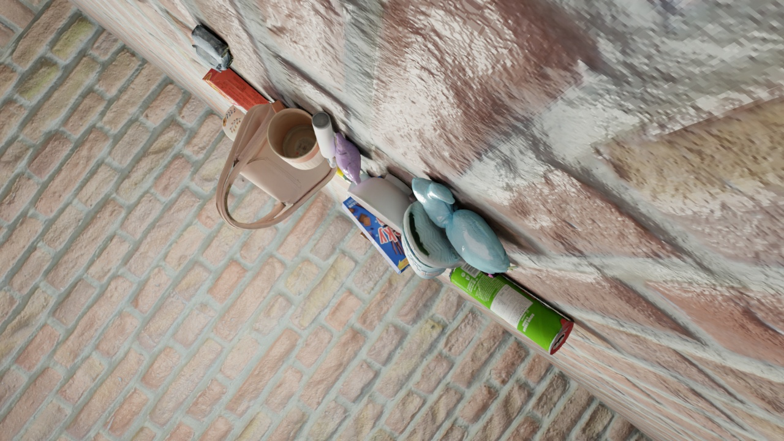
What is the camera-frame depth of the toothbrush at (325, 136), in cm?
88.3
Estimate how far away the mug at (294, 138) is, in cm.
93.4
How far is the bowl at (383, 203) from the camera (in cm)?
89.4
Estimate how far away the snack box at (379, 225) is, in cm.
96.5
